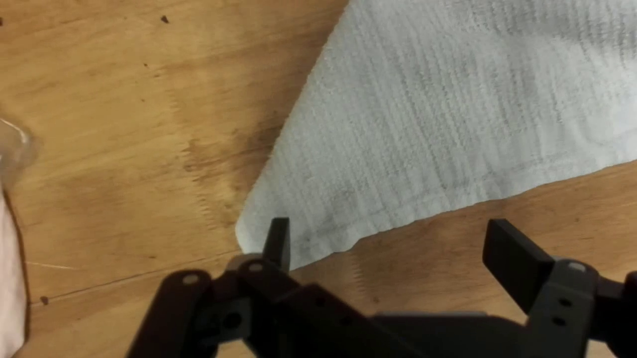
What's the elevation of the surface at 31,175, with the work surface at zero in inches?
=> 0 in
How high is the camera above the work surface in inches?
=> 9 in
